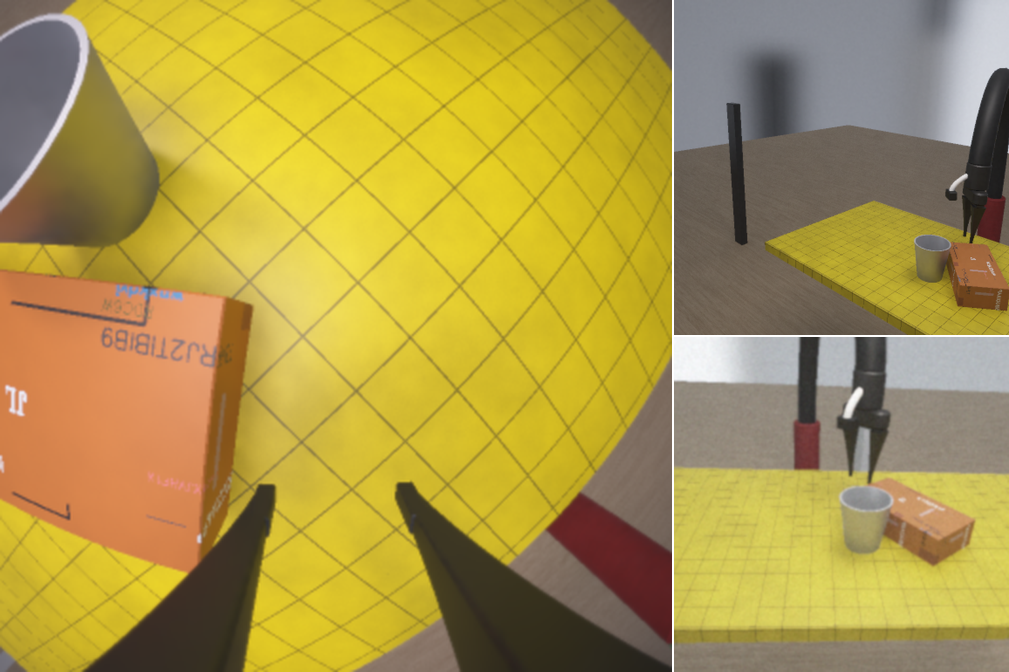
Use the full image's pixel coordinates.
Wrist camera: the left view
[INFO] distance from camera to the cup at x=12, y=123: 10.1 centimetres
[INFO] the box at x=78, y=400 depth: 10.9 centimetres
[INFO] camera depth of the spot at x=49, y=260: 15.9 centimetres
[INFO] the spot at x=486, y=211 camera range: 17.3 centimetres
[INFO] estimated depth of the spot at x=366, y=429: 17.2 centimetres
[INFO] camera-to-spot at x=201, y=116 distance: 16.2 centimetres
